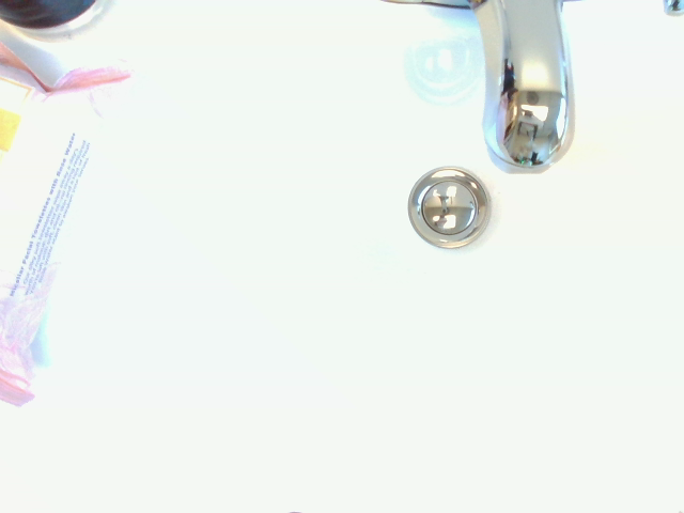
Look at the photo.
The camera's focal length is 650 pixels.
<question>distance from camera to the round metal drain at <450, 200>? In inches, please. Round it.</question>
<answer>About 17in</answer>
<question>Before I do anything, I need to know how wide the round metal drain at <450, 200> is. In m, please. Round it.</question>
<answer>About 0.06m</answer>
